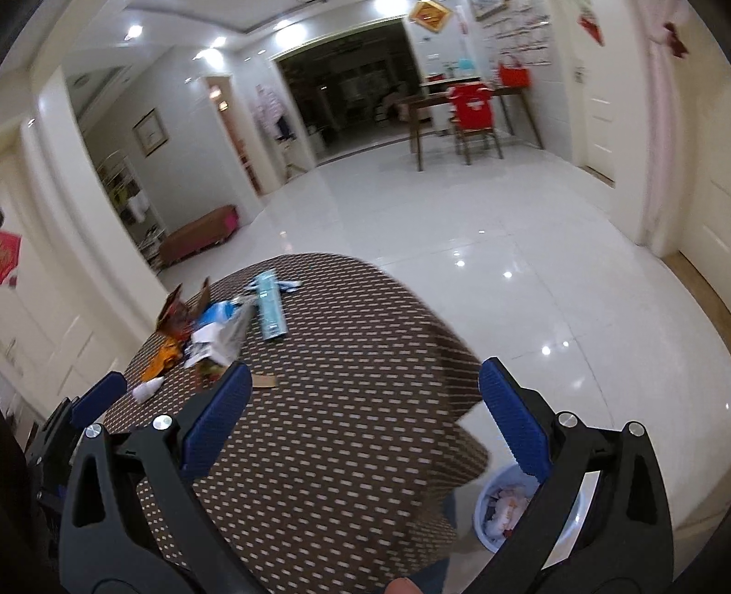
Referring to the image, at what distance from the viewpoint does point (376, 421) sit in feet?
0.72

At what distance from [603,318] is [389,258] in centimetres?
123.6

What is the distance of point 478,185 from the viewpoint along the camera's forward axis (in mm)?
2106

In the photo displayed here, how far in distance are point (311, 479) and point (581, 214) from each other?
2.02m

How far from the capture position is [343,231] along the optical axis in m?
2.18

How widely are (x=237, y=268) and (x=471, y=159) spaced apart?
2572 millimetres

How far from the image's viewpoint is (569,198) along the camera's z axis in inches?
62.55

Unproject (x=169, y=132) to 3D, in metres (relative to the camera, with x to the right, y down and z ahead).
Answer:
(-2.385, -1.948, 2.402)

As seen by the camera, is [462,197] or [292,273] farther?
[462,197]

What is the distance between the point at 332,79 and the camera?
403.9 centimetres

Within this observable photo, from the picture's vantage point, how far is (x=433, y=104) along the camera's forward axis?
233.1 centimetres

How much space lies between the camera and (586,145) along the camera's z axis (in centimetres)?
173.5

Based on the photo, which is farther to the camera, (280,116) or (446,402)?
(280,116)

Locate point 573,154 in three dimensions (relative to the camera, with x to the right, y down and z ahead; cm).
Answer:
(194.7, -129.8, 187.0)

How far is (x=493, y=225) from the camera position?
1.62 metres

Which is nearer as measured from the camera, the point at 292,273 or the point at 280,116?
the point at 292,273

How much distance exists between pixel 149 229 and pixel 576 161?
5207 mm
